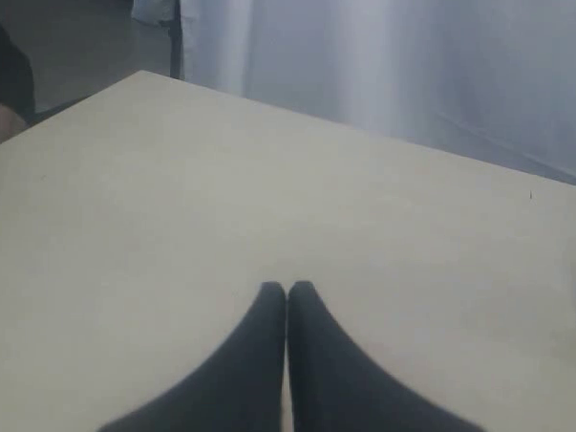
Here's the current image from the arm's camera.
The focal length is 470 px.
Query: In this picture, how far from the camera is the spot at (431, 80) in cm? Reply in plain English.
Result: Maybe 73.4 cm.
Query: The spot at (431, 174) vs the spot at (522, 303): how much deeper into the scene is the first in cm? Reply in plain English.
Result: 17.2 cm behind.
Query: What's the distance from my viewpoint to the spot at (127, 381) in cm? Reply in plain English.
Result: I'd estimate 29.0 cm.
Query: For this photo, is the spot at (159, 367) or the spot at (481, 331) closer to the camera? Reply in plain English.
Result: The spot at (159, 367) is nearer.
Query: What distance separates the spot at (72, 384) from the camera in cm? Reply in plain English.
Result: It's roughly 28.2 cm from the lens.
